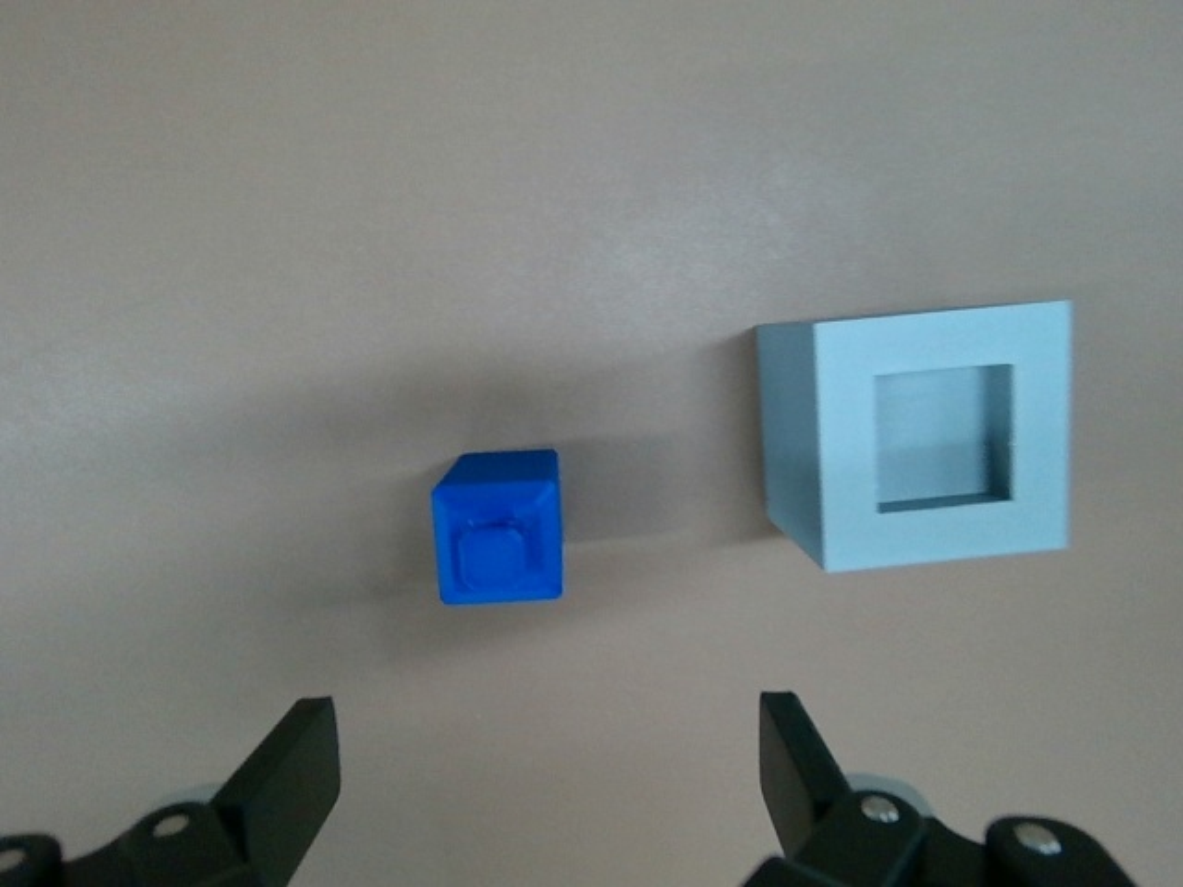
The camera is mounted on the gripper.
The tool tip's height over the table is 17.9 centimeters.
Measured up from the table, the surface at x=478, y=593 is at 7.2 centimeters.
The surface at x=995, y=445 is 7.4 centimeters above the table.
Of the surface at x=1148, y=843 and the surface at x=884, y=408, the surface at x=884, y=408 is higher.
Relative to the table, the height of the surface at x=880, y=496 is 6.9 centimeters.
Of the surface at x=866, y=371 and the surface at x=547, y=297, the surface at x=547, y=297 is lower.
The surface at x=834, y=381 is 7.7 centimeters above the table.
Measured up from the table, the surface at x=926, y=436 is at 7.1 centimeters.
